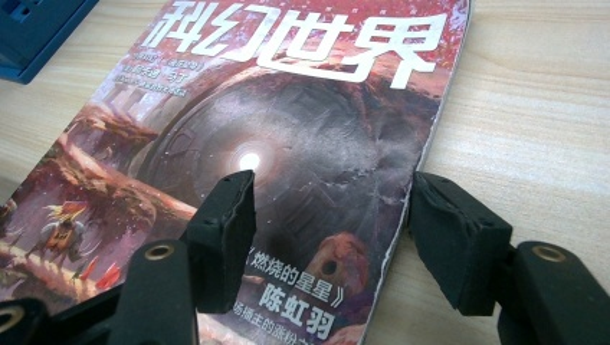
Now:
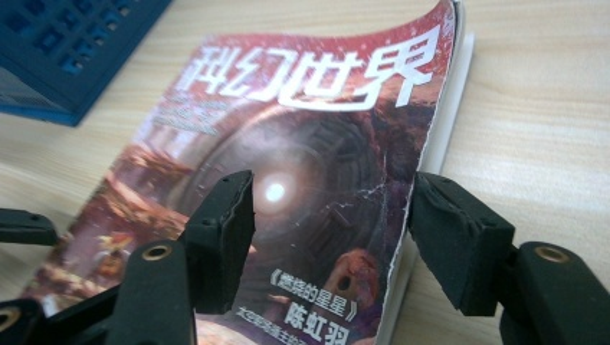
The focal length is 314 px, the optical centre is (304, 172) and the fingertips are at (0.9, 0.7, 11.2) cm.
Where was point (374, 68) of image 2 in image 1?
[367, 38]
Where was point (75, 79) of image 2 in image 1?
[26, 29]
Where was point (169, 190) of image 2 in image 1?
[130, 156]
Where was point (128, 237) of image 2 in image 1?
[82, 207]
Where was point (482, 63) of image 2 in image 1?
[480, 33]
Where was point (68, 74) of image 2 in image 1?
[17, 22]
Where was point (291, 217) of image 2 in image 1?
[267, 191]
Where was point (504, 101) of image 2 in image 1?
[500, 73]
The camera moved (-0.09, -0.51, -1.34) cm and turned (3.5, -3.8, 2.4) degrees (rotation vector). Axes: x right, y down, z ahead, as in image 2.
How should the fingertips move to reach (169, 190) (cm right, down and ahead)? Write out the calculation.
In image 1: (130, 156)
Lens distortion: small
Corrected for the turn = (130, 156) rotated by (-3.5, 3.8, -2.4) degrees = (156, 182)
Disparity in x = 156 - 169 = -13 px
Pixels from centre = 156 - 304 = -148 px
Depth = (focal length * move right - pixels from centre * move ahead) / disparity = (314 * (-0.09) - (-148) * (-1.34)) / (-13) = (-28.26 - 198.32) / (-13) = -226.58 / (-13) = 17.4 cm
Right of the camera = (x - centre x) * depth / focal length = (169 - 304) * 17.4 / 314 = -7.5 cm
Down from the camera = (y - centre y) * depth / focal length = (190 - 172) * 17.4 / 314 = 1.0 cm
Offset = (right, down, depth) - fingertips = (-7.5, 1.0, 17.4) - (0.9, 0.7, 11.2) = (-8.4, 0.3, 6.2) cm
Between the fingers? no
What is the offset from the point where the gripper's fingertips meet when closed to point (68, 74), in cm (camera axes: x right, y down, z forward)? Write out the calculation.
In image 1: (17, 22)
Lens distortion: small, but there's too little parallax to triangulate reliably
Estimated depth ~ 23.4 cm
Right of the camera ~ -17.8 cm
Down from the camera ~ -7.4 cm
Offset = (right, down, depth) - fingertips = (-17.8, -7.4, 23.4) - (0.9, 0.7, 11.2) = (-18.7, -8.1, 12.2) cm
Between the fingers? no
